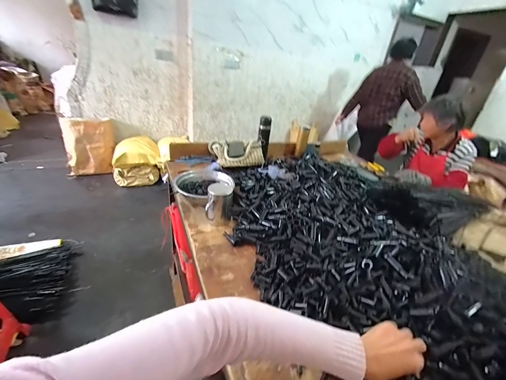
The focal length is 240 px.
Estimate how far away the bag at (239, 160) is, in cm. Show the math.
Edge pixels: (209, 151), (262, 150)
Actual size ≈ 26.5 cm
Apparent size = √((262 - 209)² + (151 - 150)²) = 53 px
Depth = focal length · actual size / apparent size = 240 · 26.5 / 53 = 120.0 cm
